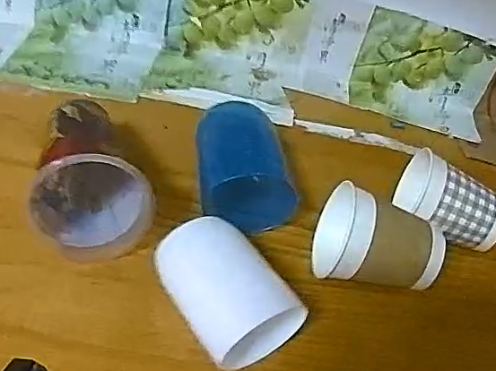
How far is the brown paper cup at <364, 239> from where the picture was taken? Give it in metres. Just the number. 0.370
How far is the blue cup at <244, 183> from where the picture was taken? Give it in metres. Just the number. 0.388
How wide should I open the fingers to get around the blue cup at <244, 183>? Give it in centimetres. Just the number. 6.4
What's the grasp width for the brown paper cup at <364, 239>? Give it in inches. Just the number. 2.2
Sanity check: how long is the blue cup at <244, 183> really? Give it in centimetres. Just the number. 10.7
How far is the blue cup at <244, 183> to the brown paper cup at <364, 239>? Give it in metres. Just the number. 0.092
